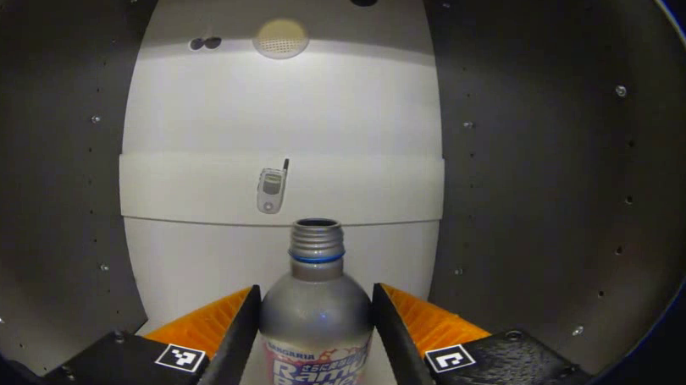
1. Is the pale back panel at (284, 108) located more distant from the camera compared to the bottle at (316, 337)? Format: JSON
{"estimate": true}
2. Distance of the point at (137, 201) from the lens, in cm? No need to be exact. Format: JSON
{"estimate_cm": 21}
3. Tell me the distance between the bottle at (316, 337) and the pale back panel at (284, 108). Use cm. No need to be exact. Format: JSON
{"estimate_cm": 21}
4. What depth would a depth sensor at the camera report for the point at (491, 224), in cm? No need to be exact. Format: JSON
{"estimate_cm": 20}
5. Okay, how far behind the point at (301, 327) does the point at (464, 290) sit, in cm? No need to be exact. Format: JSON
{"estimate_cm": 12}
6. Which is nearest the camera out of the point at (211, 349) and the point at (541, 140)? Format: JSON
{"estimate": "point at (211, 349)"}
